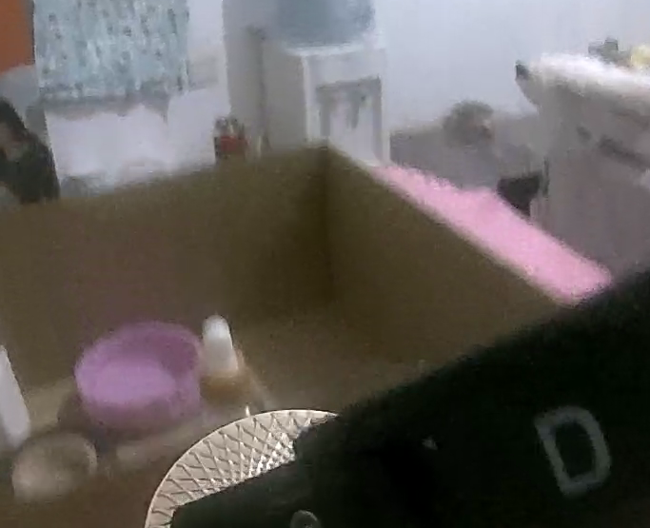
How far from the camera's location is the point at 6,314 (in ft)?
1.213

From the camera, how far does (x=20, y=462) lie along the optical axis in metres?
0.321

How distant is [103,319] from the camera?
39.8 centimetres

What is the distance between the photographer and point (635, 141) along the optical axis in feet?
2.307

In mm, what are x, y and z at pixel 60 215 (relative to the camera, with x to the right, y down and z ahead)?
(-141, -29, 366)

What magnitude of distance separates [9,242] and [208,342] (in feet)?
0.527

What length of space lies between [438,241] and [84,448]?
7.71 inches

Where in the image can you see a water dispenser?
(317, 32)

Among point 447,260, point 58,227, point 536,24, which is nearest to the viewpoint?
point 447,260

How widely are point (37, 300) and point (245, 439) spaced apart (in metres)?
0.287

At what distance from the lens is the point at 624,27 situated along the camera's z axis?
93.95 inches

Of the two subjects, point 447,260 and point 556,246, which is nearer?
point 447,260

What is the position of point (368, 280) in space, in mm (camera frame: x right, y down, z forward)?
(24, 9, 393)

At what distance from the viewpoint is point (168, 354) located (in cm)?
39.3

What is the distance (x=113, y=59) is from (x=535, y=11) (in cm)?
134.2

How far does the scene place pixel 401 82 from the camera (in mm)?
2086

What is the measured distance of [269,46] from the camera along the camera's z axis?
71.20 inches

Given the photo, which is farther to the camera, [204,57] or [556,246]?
[204,57]
